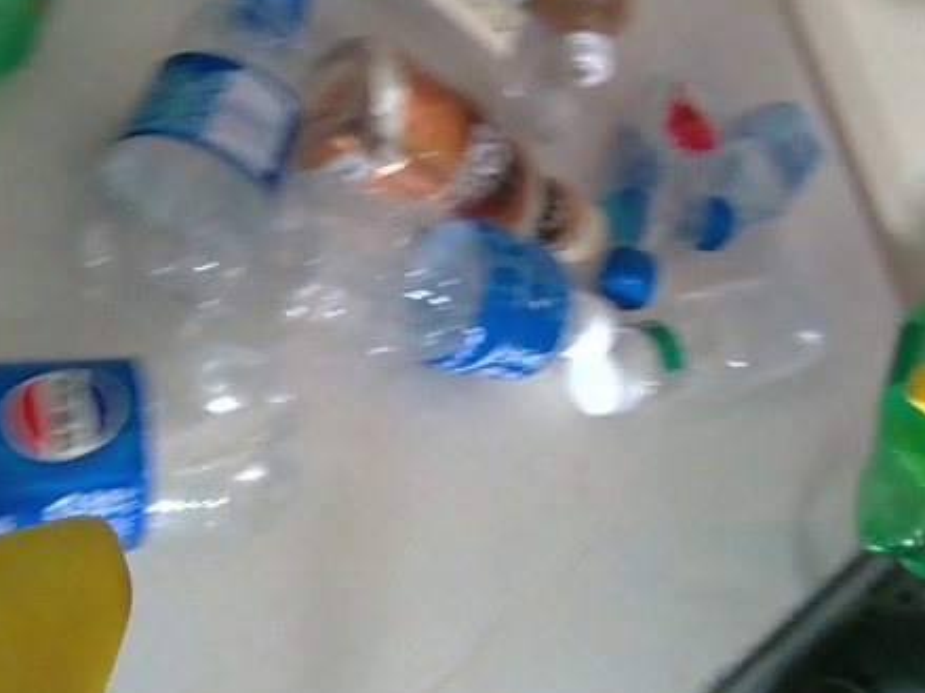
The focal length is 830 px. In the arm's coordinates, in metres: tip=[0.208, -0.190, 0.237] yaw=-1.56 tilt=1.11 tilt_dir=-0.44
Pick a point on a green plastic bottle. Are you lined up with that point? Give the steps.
Green plastic bottle: at (923, 483)
Where the gripper would land, going straight down: (43, 638)
Error right in the picture ~ 0.280 m
Error up in the picture ~ 0.060 m
Picture right, in the arm's axes = (cos(yaw), sin(yaw)) = (cos(-1.56), sin(-1.56)) = (0.011, -1.000)
Picture up, in the arm's axes = (-sin(yaw), cos(yaw)) = (1.000, 0.011)
Move = error right * picture right + error up * picture up = 0.280 * (0.011, -1.000) + 0.060 * (1.000, 0.011) = (0.063, -0.279) m
New position = tip + move = (0.208, -0.190) + (0.063, -0.279) = (0.271, -0.469) m
Length of the move = sqrt(0.063**2 + (-0.279)**2) = 0.286 m
Lined up (within 0.02 m)? 0.286 >= 0.02, so no
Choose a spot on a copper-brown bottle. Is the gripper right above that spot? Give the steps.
Copper-brown bottle: at (388, 125)
Where the gripper would land, going straight down: (43, 638)
Error right in the picture ~ 0.064 m
Error up in the picture ~ 0.181 m
Picture right, in the arm's axes = (cos(yaw), sin(yaw)) = (cos(-1.56), sin(-1.56)) = (0.011, -1.000)
Picture up, in the arm's axes = (-sin(yaw), cos(yaw)) = (1.000, 0.011)
Move = error right * picture right + error up * picture up = 0.064 * (0.011, -1.000) + 0.181 * (1.000, 0.011) = (0.182, -0.062) m
New position = tip + move = (0.208, -0.190) + (0.182, -0.062) = (0.390, -0.252) m
Length of the move = sqrt(0.182**2 + (-0.062)**2) = 0.192 m
Lined up (within 0.02 m)? 0.192 >= 0.02, so no
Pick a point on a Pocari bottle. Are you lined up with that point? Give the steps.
Pocari bottle: at (192, 188)
Where the gripper would land, going straight down: (43, 638)
Error right in the picture ~ -0.001 m
Error up in the picture ~ 0.129 m
Picture right, in the arm's axes = (cos(yaw), sin(yaw)) = (cos(-1.56), sin(-1.56)) = (0.011, -1.000)
Picture up, in the arm's axes = (-sin(yaw), cos(yaw)) = (1.000, 0.011)
Move = error right * picture right + error up * picture up = -0.001 * (0.011, -1.000) + 0.129 * (1.000, 0.011) = (0.129, 0.002) m
New position = tip + move = (0.208, -0.190) + (0.129, 0.002) = (0.337, -0.188) m
Length of the move = sqrt(0.129**2 + 0.002**2) = 0.129 m
Lined up (within 0.02 m)? 0.129 >= 0.02, so no
